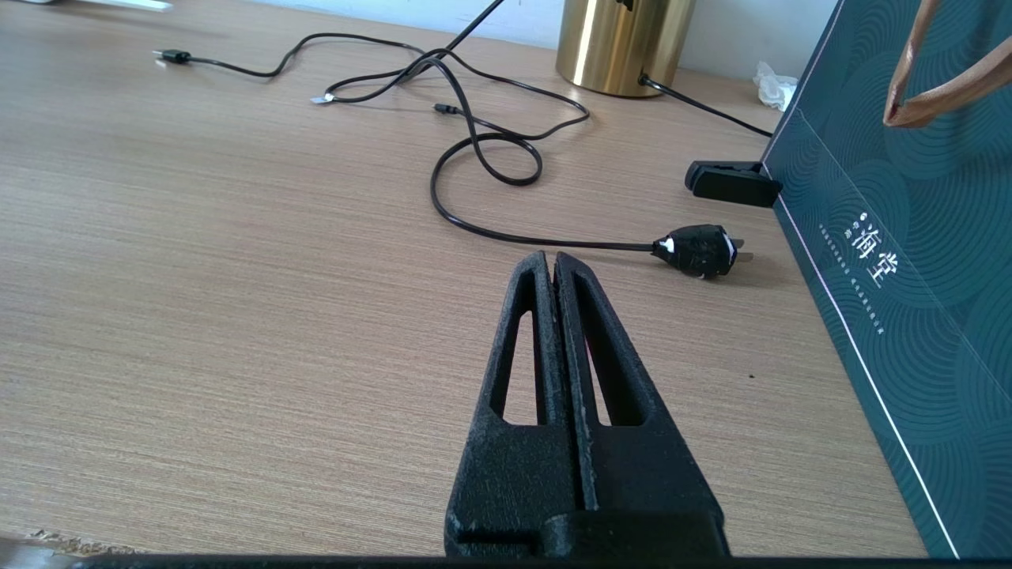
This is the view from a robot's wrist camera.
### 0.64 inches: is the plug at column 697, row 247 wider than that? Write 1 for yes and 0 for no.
1

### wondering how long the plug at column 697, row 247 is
Best guess, 2.0 inches.

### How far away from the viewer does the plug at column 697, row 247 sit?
Maybe 12.1 inches.

